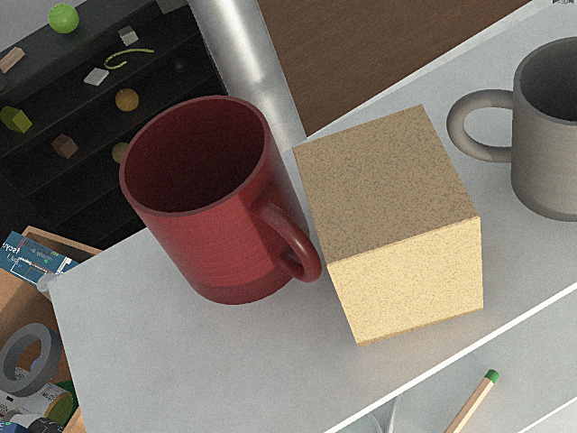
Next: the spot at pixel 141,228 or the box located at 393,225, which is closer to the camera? the box located at 393,225
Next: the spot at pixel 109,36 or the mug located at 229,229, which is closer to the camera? the mug located at 229,229
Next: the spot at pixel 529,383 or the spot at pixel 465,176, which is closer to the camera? the spot at pixel 465,176
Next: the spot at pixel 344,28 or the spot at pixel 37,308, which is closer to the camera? the spot at pixel 37,308
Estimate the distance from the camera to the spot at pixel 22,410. 99.9 cm
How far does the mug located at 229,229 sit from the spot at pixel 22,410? 82.0 cm
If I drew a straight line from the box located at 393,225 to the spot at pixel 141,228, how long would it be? 201.9 cm
